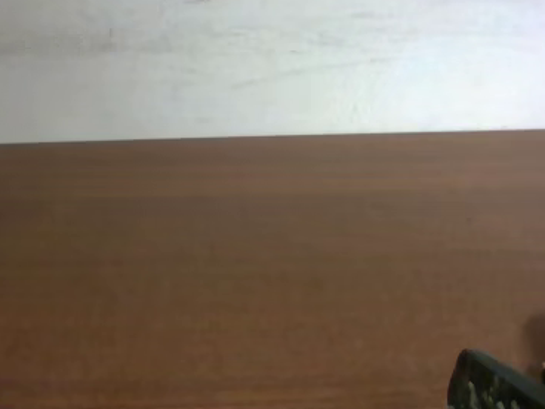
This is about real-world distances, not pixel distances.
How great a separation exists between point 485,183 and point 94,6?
18.59 inches

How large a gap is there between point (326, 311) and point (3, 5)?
497mm

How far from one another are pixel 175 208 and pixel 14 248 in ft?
0.500

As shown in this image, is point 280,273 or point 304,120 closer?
point 280,273

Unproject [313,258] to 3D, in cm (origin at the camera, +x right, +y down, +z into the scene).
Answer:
(3.3, 4.5, 40.6)

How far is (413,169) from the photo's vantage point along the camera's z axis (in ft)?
1.793

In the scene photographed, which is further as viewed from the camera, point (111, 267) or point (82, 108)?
point (82, 108)

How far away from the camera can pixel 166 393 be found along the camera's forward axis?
0.947 feet

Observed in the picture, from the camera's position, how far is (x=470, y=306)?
36.0 centimetres

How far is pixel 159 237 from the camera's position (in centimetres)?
42.9

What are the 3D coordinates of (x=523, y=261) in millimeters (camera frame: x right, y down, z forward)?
(201, 46, 406)

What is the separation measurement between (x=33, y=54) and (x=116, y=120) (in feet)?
0.411

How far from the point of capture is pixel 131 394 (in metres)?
0.287

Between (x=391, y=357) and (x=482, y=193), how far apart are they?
0.251 metres

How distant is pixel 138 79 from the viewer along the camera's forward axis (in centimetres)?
58.0

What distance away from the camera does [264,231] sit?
440mm

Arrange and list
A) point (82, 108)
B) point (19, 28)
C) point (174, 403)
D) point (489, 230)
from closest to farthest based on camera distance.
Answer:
point (174, 403), point (489, 230), point (19, 28), point (82, 108)

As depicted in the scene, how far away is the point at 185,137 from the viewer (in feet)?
2.041

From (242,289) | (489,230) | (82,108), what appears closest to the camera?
(242,289)

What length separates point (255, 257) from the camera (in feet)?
1.336

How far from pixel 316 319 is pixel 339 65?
35.0cm

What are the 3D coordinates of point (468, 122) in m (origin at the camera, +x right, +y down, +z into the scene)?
(0.248, -0.105, 0.634)

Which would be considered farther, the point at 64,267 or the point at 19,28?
the point at 19,28
